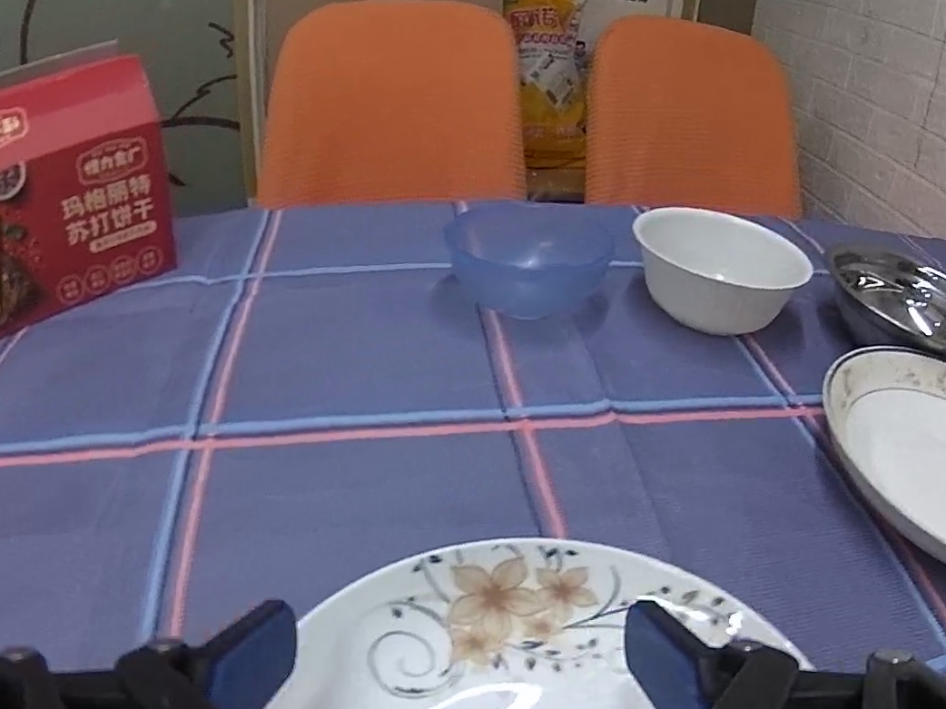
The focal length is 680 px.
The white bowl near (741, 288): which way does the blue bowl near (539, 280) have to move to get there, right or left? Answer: right
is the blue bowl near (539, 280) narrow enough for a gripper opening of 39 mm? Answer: no
